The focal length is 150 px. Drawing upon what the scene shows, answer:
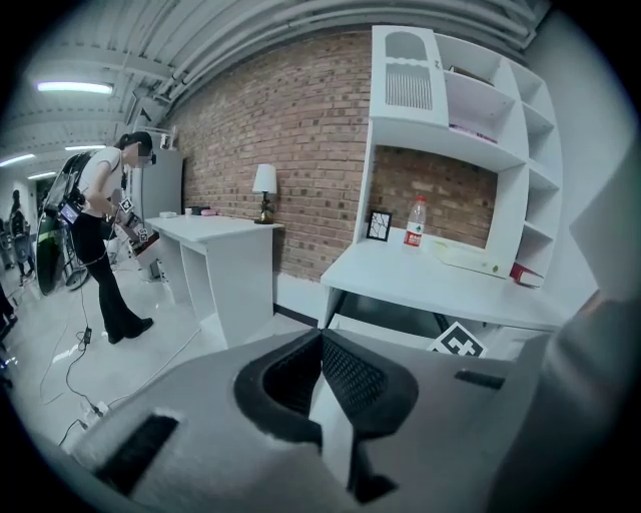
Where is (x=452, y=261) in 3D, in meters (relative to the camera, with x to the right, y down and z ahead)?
(0.495, 0.021, 0.466)

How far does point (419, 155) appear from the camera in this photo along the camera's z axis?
654mm

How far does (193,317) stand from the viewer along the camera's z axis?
1000mm

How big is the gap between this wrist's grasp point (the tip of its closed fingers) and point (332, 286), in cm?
16.7

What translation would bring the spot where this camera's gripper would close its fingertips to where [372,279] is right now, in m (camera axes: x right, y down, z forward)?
(0.096, -0.005, 0.188)

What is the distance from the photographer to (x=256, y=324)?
1.007 m

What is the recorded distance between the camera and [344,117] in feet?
2.398

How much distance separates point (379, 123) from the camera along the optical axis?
47.3cm

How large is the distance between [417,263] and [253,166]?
125.6cm

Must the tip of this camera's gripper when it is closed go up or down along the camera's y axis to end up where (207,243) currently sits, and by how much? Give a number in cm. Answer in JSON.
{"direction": "up", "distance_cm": 10.2}

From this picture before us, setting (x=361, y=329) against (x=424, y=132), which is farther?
(x=424, y=132)

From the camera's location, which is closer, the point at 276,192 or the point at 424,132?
the point at 424,132

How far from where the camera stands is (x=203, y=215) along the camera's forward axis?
1.215m

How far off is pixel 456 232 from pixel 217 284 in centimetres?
129.6

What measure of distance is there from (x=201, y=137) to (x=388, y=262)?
7.176 feet

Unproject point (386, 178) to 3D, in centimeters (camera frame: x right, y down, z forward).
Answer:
(36.3, -42.9, 75.6)

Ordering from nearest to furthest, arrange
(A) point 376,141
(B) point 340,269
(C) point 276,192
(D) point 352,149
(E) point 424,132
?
1. (B) point 340,269
2. (E) point 424,132
3. (A) point 376,141
4. (D) point 352,149
5. (C) point 276,192

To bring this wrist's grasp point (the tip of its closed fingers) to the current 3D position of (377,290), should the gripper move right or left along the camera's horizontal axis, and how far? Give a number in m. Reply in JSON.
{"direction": "right", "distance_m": 0.091}

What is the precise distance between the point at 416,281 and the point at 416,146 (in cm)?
70.8

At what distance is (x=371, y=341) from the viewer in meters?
0.089

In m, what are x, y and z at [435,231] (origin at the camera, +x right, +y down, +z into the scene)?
(0.644, -0.133, 0.732)

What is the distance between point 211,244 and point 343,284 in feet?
2.000

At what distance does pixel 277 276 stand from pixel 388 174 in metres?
1.046

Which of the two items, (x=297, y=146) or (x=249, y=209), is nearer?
(x=297, y=146)

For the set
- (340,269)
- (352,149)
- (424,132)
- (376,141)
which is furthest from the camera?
(352,149)

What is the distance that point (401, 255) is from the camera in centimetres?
51.1

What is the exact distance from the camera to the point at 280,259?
1151mm
